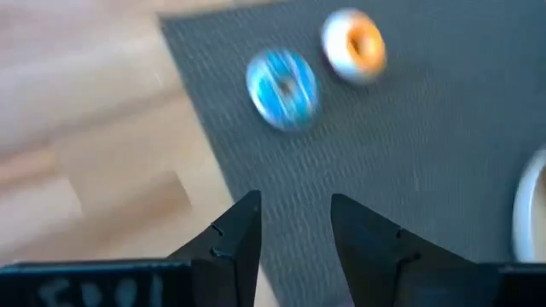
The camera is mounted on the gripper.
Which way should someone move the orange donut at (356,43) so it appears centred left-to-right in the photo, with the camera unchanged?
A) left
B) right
A

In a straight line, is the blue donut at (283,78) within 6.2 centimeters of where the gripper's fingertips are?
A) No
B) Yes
A

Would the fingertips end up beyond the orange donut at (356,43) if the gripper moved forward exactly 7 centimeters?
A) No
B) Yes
A

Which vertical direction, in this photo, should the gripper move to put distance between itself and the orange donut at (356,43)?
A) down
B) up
A

